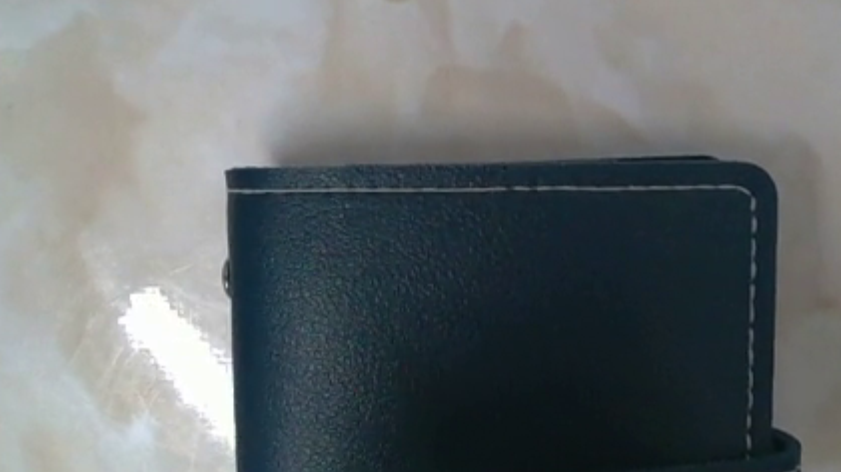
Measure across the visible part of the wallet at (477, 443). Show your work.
Real size ≈ 7.7 cm
Opposite edges: (239, 450), (790, 436)
Size in pixels = √((790 - 239)² + (450 - 436)²) = 551 px
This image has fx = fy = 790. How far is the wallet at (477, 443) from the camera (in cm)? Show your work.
Depth = focal length × real size / size in pixels = 790 × 7.7 / 551 = 11.0 cm
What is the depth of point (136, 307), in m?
0.13
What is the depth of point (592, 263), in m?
0.10
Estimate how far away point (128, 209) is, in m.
0.13
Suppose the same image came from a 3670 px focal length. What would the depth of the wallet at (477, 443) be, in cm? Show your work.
Depth = focal length × real size / size in pixels = 3670 × 7.7 / 551 = 51.3 cm
